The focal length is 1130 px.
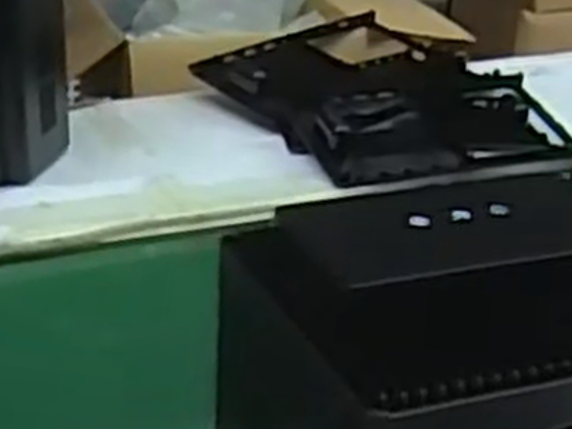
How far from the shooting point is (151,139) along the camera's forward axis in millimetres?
1470

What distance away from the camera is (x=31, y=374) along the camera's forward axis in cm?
103.7

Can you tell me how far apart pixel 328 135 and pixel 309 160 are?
0.039 m

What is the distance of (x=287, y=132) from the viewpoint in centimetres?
147.7

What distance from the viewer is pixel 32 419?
1.008 m

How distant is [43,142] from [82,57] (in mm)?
510

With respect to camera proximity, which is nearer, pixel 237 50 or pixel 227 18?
pixel 237 50

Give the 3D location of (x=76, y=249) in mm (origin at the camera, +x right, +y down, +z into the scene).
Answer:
(-216, 36, 1158)

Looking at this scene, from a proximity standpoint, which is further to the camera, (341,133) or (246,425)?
(341,133)

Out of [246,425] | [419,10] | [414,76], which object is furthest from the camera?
[419,10]

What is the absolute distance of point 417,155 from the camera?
54.28 inches

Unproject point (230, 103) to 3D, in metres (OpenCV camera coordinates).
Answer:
(-0.078, -0.157, 1.594)

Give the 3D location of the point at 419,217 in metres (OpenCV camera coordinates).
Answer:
(0.053, 0.001, 0.456)

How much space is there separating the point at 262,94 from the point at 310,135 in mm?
137

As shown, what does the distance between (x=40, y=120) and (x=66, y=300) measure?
0.978 feet

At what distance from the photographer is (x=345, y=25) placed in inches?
70.39

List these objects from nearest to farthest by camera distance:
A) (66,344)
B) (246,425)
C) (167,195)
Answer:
(246,425), (66,344), (167,195)

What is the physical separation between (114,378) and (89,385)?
0.94 inches

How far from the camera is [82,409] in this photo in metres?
1.018

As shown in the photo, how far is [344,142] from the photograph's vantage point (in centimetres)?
142.3

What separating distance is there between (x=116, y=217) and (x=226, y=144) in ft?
0.971

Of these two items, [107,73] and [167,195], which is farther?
[107,73]

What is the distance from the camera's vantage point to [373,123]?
1518mm
